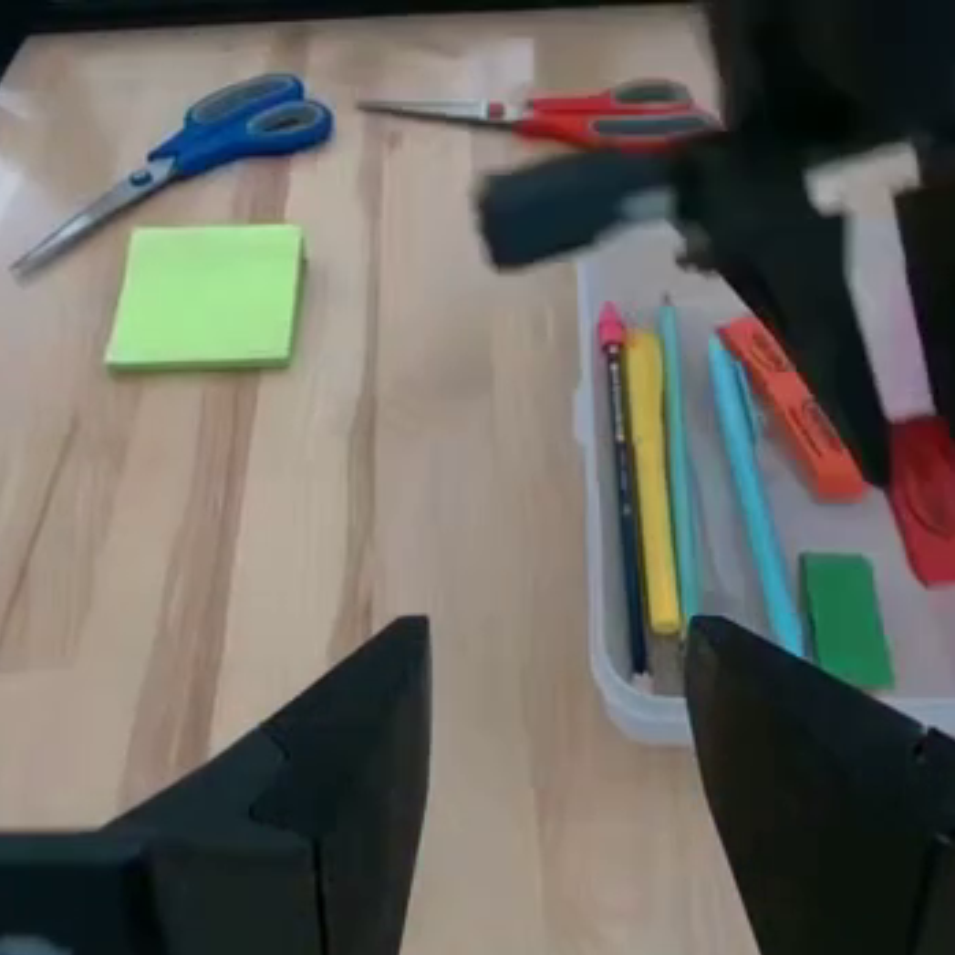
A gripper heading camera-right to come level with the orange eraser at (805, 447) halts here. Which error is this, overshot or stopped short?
Stopped short.

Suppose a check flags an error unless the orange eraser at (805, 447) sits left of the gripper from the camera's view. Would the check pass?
No.

